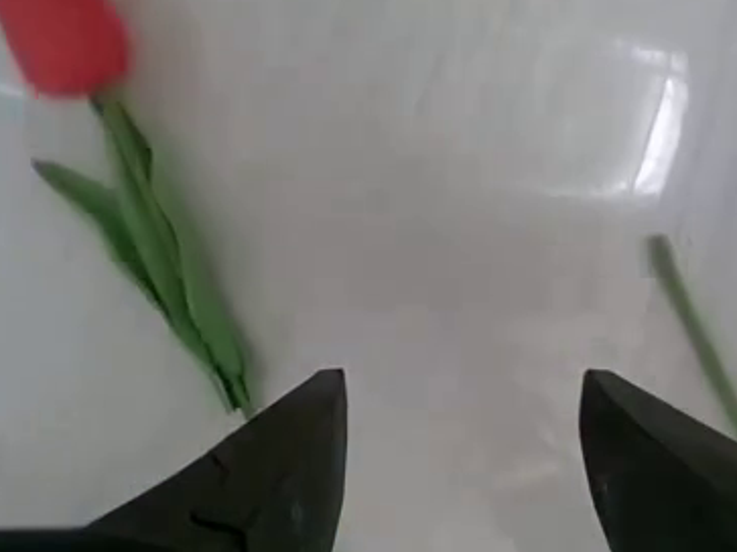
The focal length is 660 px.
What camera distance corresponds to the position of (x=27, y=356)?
0.737 ft

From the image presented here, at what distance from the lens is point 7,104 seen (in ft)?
0.70

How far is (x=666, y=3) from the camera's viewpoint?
19.0 centimetres

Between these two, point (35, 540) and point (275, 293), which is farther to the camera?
point (275, 293)

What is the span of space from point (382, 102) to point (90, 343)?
0.12 m

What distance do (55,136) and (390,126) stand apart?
107 millimetres

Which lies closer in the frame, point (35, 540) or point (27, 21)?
point (35, 540)

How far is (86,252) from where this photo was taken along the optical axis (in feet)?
0.71

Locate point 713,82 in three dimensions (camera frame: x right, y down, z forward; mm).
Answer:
(103, -58, 190)

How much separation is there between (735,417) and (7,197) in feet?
0.80

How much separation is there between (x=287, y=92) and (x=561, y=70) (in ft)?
0.27

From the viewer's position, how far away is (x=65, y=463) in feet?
0.75

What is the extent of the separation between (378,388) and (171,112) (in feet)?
0.36

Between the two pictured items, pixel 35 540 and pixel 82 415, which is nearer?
pixel 35 540

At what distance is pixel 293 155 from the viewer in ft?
0.68

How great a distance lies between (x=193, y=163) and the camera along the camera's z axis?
21.0 centimetres

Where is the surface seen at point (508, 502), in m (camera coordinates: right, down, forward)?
(0.046, 0.075, 0.212)

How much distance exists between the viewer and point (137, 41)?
20.8 centimetres

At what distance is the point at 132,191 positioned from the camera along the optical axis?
21.1 cm

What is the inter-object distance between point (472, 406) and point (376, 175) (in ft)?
0.26

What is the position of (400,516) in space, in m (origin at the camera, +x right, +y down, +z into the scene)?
(0.011, 0.080, 0.216)
